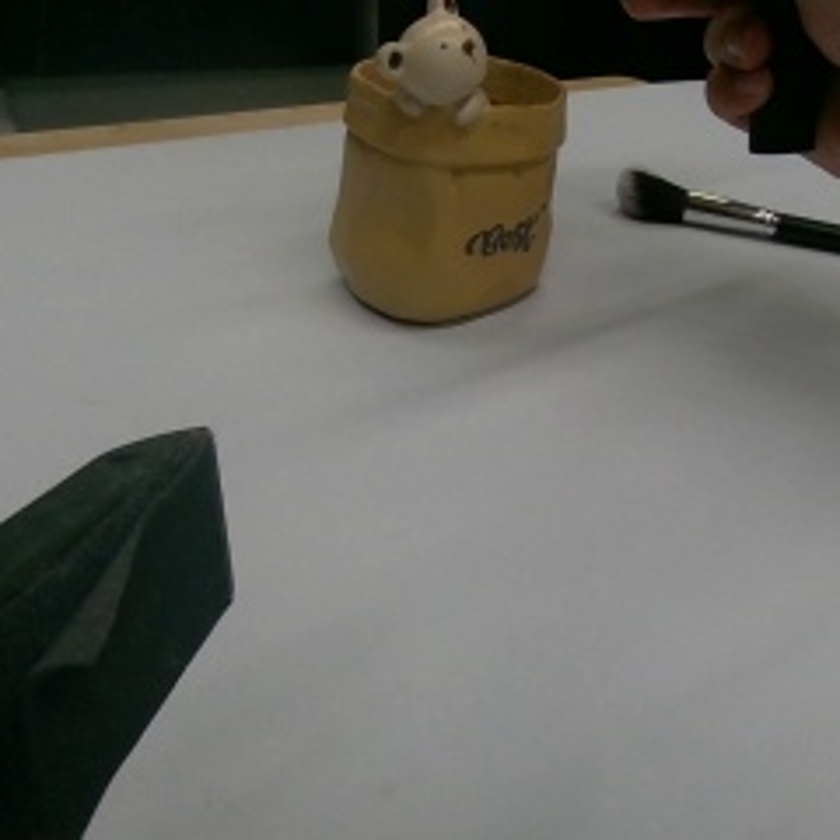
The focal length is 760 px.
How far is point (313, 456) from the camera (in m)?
0.216
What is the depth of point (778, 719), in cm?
16.6
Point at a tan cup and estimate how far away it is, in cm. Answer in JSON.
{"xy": [442, 222], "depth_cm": 25.4}
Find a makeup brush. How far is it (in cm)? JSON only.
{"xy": [652, 201], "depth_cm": 37.3}
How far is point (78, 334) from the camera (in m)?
0.252
